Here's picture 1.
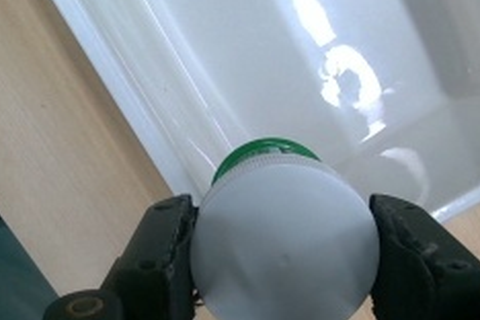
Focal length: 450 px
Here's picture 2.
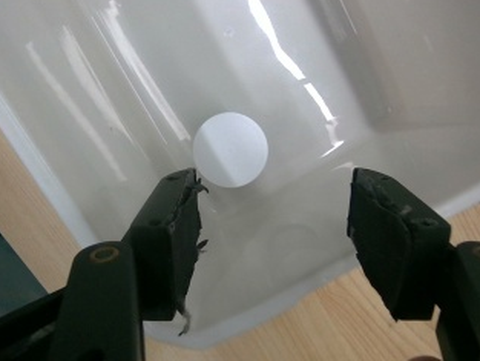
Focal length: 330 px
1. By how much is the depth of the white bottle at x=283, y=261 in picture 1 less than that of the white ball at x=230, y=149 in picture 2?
8.7cm
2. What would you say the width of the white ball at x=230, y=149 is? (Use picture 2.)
4.0cm
